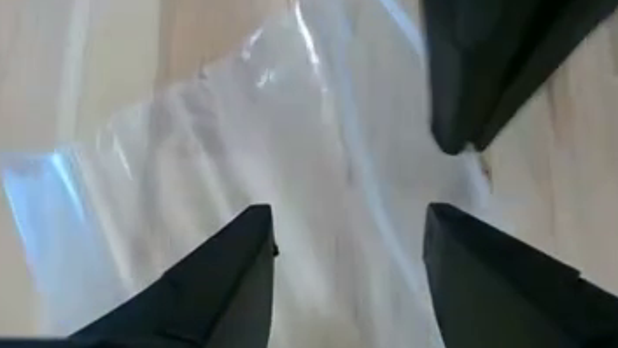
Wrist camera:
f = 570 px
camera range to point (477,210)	8 inches
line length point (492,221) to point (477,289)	5 inches
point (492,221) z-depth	8 inches
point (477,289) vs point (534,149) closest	Point (477,289)
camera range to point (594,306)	3 inches
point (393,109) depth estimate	9 inches
